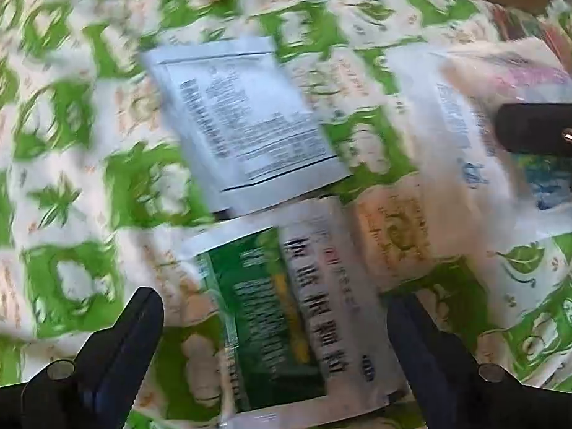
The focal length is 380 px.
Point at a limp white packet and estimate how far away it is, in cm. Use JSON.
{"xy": [307, 355], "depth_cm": 12.4}
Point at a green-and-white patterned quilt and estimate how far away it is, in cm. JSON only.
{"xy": [70, 204], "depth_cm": 14.2}
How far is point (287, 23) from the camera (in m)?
0.183
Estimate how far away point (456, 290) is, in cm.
13.7
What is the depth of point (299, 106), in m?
0.159
